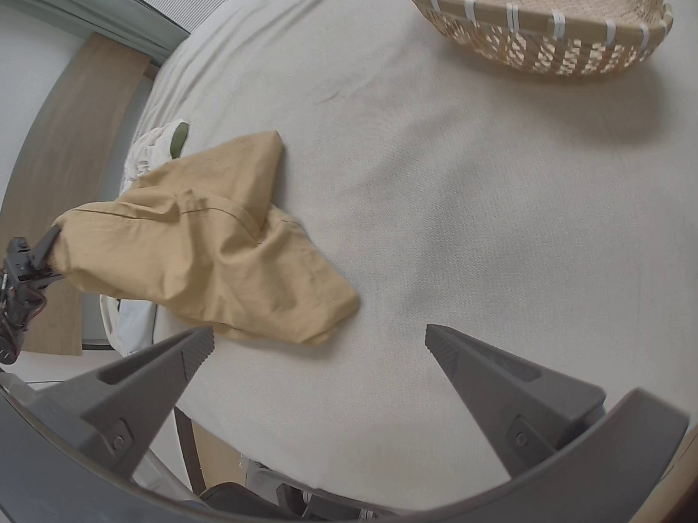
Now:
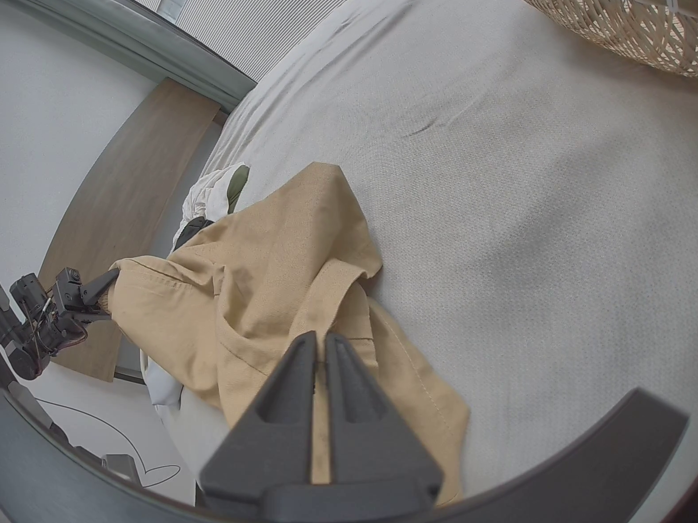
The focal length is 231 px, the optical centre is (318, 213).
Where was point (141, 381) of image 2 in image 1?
[106, 347]
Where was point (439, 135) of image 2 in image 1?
[340, 104]
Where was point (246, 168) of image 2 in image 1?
[186, 125]
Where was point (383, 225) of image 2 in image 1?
[299, 167]
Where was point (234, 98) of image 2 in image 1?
[165, 49]
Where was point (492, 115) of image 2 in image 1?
[376, 92]
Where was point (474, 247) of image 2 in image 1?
[353, 179]
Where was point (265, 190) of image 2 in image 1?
[206, 145]
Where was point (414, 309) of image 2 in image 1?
[318, 220]
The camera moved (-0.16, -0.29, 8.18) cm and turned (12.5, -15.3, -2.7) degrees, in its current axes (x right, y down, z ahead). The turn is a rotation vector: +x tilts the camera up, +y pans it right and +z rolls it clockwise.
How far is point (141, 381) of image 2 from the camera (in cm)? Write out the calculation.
In image 1: (106, 347)
Lens distortion: too large to triangulate
Estimated depth ≈ 61.1 cm
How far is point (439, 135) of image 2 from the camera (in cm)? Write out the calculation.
In image 1: (340, 104)
Lens distortion: too large to triangulate
Estimated depth ≈ 16.6 cm
